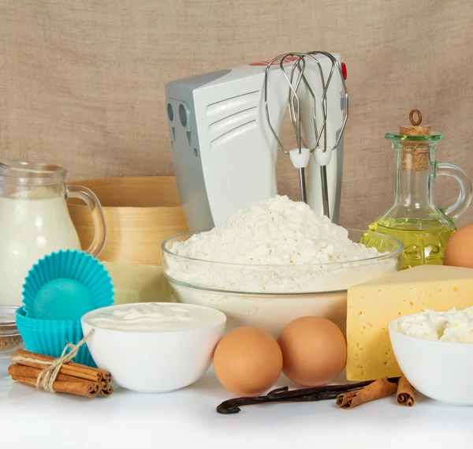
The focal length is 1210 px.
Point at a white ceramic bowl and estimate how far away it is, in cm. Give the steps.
Pixel: (155, 351)
Edge pixels: (92, 356), (214, 348)
Size in pixels = √((214 - 92)² + (356 - 348)²) = 122 px
Real size ≈ 8.3 cm
Depth = focal length × real size / size in pixels = 1210 × 8.3 / 122 = 82.3 cm
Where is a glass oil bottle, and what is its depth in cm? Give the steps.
Pixel: (418, 196)
Edge pixels: (418, 111), (418, 264)
Size in pixels = 264 - 111 = 153 px
Real size ≈ 12.9 cm
Depth = focal length × real size / size in pixels = 1210 × 12.9 / 153 = 102.0 cm
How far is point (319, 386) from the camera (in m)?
0.84
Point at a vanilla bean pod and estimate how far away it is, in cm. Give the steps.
Pixel: (292, 396)
Edge pixels: (217, 407), (398, 379)
Size in pixels = √((398 - 217)² + (407 - 379)²) = 183 px
Real size ≈ 12.4 cm
Depth = focal length × real size / size in pixels = 1210 × 12.4 / 183 = 82.0 cm
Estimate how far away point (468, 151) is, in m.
1.36
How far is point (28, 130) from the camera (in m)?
1.36
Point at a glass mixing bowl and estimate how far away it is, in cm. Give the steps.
Pixel: (275, 284)
Edge pixels: (171, 289), (400, 265)
Size in pixels = √((400 - 171)² + (289 - 265)²) = 230 px
Real size ≈ 16.7 cm
Depth = focal length × real size / size in pixels = 1210 × 16.7 / 230 = 87.9 cm
